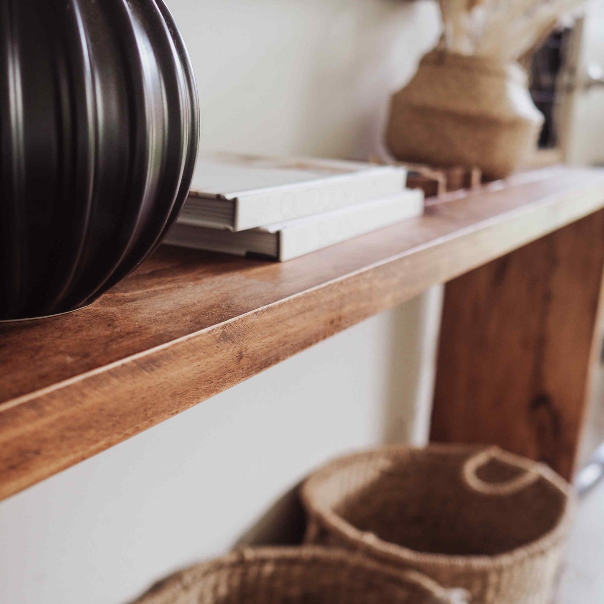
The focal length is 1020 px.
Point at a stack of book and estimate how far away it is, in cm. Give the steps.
Position in the image: (288, 205)
Opposite edges: (181, 212), (422, 194)
Size in the image = sqrt((422 - 181)^2 + (212 - 194)^2) = 242 px
Real size: about 24.2 cm
Depth = focal length * real size / size in the image = 1020 * 24.2 / 242 = 102.0 cm
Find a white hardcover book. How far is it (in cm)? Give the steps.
Position in the image: (301, 229)
Opposite edges: (165, 242), (423, 210)
Size in the image = sqrt((423 - 165)^2 + (242 - 210)^2) = 260 px
Real size: about 25.6 cm
Depth = focal length * real size / size in the image = 1020 * 25.6 / 260 = 100.4 cm
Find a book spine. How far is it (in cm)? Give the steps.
Position in the image: (313, 199)
Opposite edges: (235, 215), (404, 179)
Size in the image = sqrt((404 - 235)^2 + (215 - 179)^2) = 173 px
Real size: about 17.4 cm
Depth = focal length * real size / size in the image = 1020 * 17.4 / 173 = 102.6 cm
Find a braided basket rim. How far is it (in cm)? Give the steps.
Position in the image: (426, 557)
Opposite edges: (302, 501), (568, 525)
Size in the image = sqrt((568 - 302)^2 + (525 - 501)^2) = 267 px
Real size: about 41.2 cm
Depth = focal length * real size / size in the image = 1020 * 41.2 / 267 = 157.4 cm
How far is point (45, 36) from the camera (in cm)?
72.9
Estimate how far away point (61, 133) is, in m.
0.736
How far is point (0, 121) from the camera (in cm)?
71.9
